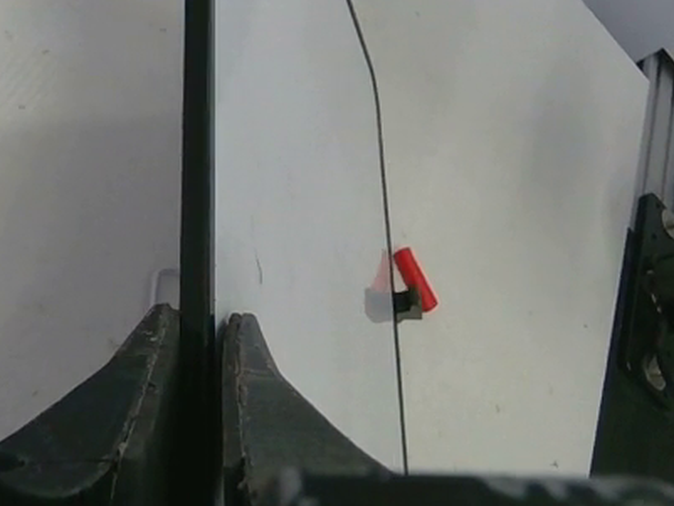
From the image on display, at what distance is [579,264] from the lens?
61.9 centimetres

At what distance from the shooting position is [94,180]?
348 millimetres

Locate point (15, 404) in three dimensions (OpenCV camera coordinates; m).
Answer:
(-0.137, 0.065, 0.294)

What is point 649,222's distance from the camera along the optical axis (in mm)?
704

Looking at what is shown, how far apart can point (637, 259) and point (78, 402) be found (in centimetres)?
65.1

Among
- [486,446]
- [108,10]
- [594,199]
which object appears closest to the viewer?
[108,10]

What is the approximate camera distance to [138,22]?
391 millimetres

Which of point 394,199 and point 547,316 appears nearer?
point 394,199

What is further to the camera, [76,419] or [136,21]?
[136,21]

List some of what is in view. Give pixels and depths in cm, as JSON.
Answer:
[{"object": "cap", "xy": [412, 281], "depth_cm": 47.3}]

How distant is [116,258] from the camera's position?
1.130 ft

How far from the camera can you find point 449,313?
49.9 centimetres

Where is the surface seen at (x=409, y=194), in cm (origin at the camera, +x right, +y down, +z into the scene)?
(4.7, -4.0, 50.5)

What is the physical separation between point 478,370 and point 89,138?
11.64 inches

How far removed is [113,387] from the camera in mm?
98

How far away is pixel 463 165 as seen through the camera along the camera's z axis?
55.4 centimetres

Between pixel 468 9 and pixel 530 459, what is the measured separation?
1.169 feet

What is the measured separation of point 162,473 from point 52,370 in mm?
247
